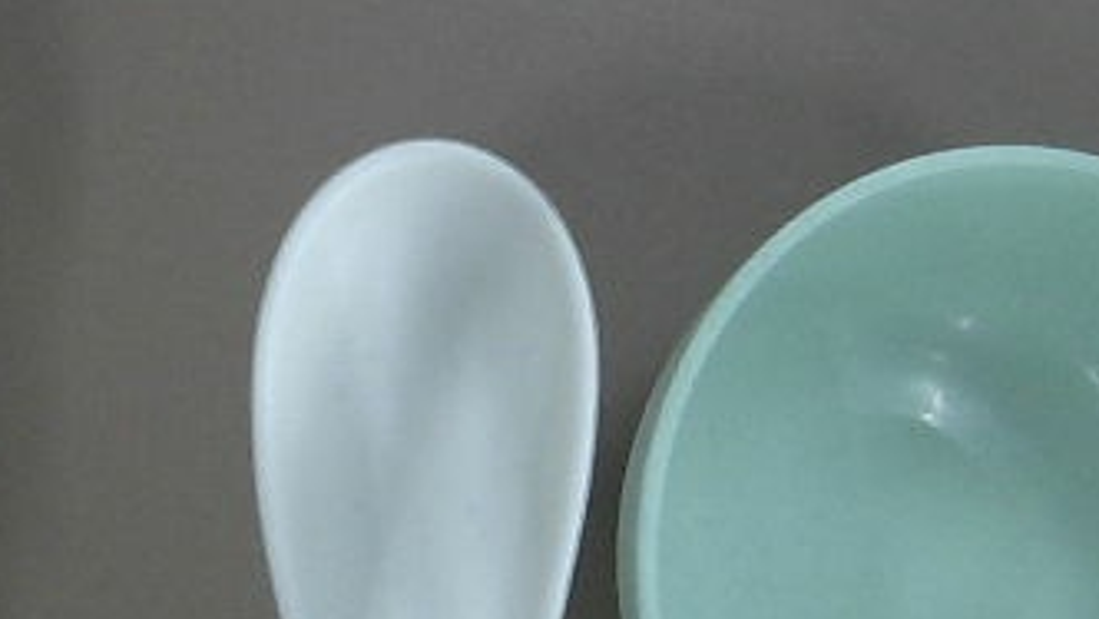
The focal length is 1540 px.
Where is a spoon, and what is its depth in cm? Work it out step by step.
Pixel: (428, 475)
Edge pixels: (266, 554), (577, 554)
Size in the image = 577 - 266 = 311 px
Physical size ~ 3.5 cm
Distance from the camera = focal length * physical size / size in the image = 1540 * 3.5 / 311 = 17.3 cm
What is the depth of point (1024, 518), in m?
0.28
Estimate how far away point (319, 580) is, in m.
0.17
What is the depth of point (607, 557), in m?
0.28
